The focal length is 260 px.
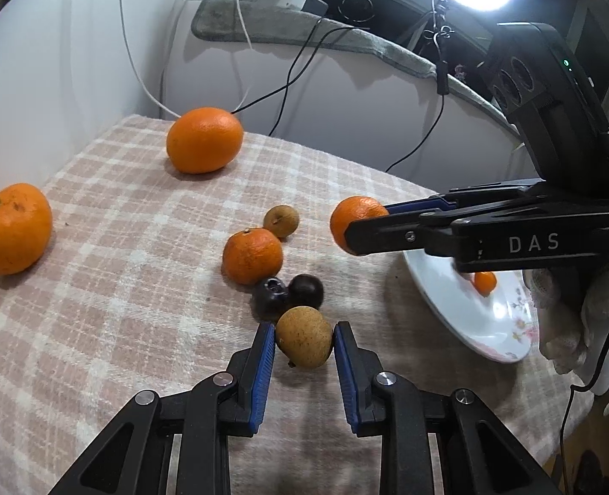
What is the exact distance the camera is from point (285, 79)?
39.5 centimetres

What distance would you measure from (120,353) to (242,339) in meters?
0.073

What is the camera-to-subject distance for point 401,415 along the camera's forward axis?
5.9 cm

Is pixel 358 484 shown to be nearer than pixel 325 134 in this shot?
Yes

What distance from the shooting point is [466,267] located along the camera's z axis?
0.272 ft

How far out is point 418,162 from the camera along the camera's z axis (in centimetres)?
51.0

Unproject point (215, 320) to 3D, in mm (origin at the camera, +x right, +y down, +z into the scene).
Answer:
(-52, 42, 143)

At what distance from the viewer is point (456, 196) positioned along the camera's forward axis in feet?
0.488

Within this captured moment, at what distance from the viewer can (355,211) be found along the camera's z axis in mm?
149

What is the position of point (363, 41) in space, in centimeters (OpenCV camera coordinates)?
(9.7, -34.6, 33.1)

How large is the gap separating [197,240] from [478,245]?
0.173m

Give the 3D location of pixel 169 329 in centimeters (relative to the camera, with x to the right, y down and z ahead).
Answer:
(-7.6, 4.5, 12.9)

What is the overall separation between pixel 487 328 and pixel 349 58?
17.59 inches

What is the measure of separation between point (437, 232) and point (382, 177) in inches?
10.94

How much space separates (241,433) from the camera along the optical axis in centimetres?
6.4

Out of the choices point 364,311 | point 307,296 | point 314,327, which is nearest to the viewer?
point 314,327

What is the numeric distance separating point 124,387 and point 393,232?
0.158 metres

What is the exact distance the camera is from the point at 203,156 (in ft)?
0.707

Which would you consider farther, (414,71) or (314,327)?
(414,71)

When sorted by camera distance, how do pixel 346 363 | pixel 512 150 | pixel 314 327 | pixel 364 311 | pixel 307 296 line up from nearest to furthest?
1. pixel 346 363
2. pixel 314 327
3. pixel 307 296
4. pixel 364 311
5. pixel 512 150

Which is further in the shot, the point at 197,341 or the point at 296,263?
the point at 296,263

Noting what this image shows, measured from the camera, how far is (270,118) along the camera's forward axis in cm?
45.2

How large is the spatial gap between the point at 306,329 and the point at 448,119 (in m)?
0.525
